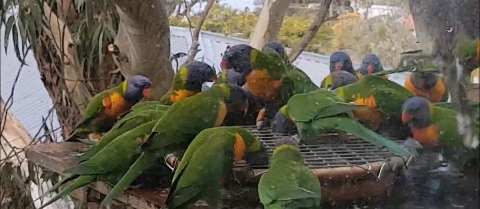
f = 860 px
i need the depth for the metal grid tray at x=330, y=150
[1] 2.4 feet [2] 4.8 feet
[2]
